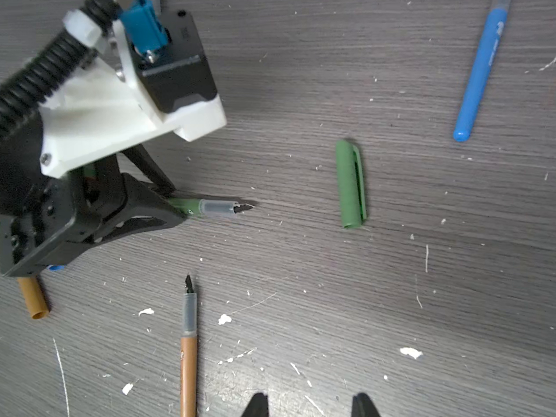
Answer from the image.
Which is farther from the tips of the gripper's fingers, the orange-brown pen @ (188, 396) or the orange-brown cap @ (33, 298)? orange-brown cap
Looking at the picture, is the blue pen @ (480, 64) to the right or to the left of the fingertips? right
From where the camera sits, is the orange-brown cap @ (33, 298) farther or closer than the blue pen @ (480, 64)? farther
